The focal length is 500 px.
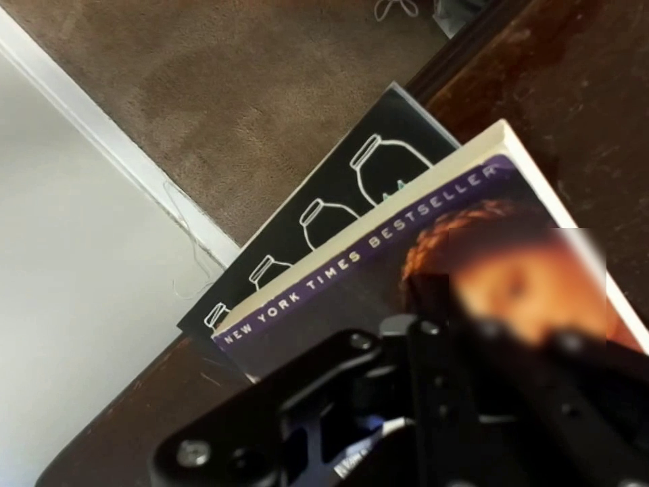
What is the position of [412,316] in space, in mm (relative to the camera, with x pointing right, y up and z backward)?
(26, -21, -143)

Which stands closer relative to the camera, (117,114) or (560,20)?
(560,20)

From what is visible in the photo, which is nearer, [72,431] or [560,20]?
[560,20]

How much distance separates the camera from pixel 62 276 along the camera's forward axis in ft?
2.683

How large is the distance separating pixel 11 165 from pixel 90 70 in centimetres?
33.5

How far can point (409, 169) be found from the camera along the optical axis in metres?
0.181

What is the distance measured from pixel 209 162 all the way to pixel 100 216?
0.864 ft

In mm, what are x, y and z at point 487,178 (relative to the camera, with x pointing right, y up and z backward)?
(46, 19, -140)

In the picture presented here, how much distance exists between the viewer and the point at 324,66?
3.220ft

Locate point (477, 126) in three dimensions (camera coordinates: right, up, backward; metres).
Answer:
(0.062, 0.047, -0.199)

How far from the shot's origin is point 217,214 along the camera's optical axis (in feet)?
3.808

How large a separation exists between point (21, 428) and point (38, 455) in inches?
1.58

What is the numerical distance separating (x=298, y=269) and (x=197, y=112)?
0.979 m

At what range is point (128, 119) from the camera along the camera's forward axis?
1132mm

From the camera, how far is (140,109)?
111.6cm

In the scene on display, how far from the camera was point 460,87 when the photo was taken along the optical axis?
0.195 m

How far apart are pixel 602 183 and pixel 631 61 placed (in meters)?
0.047

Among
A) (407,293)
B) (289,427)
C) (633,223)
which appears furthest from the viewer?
(633,223)

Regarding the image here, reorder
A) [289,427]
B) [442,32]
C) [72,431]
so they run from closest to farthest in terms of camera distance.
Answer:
[289,427] < [72,431] < [442,32]

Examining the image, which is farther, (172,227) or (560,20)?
(172,227)

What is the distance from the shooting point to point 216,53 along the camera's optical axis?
1.025 meters

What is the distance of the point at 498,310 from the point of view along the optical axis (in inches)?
5.96

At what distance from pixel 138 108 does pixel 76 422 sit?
69.2cm
